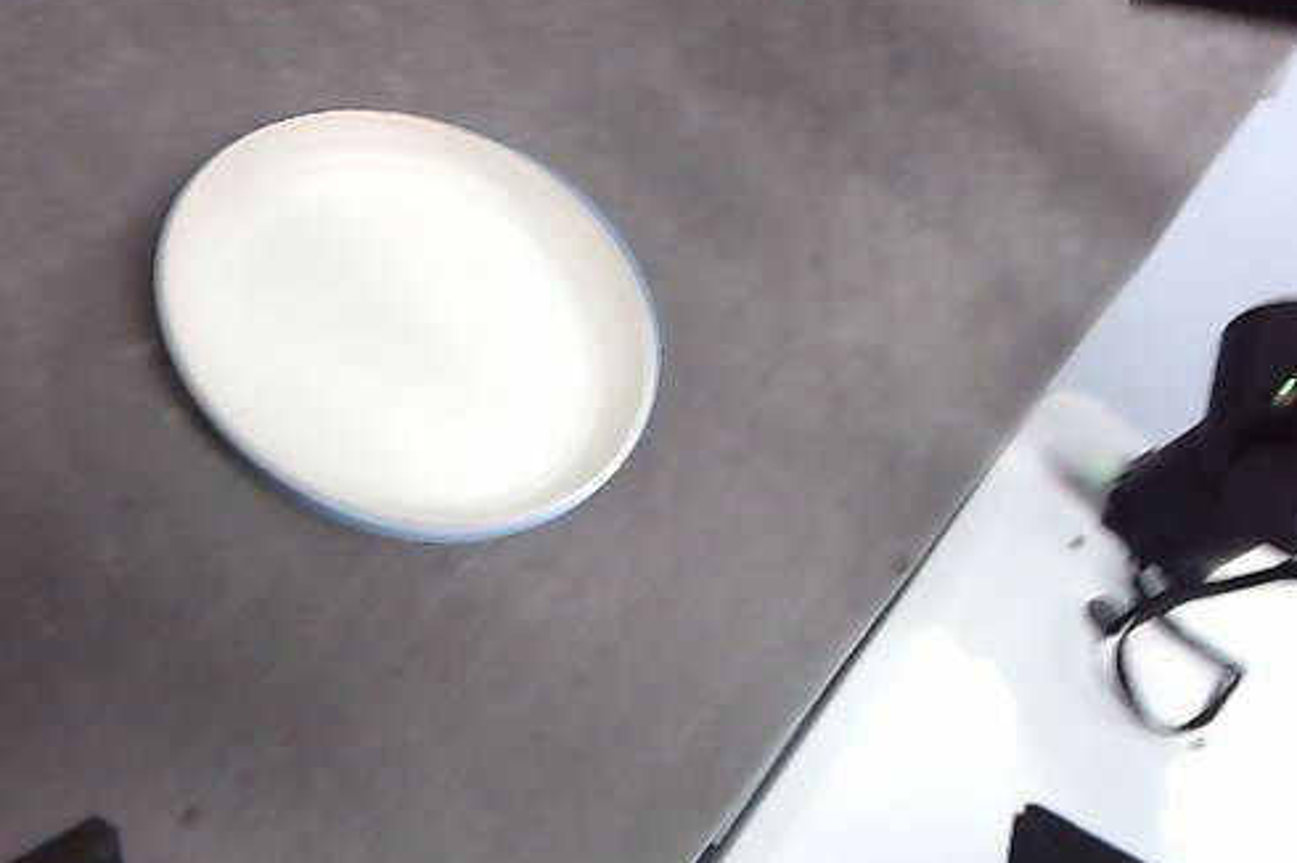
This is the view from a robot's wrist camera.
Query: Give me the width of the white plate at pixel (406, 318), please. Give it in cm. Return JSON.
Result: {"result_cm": 20.6}
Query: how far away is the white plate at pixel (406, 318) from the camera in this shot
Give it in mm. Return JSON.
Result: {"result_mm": 513}
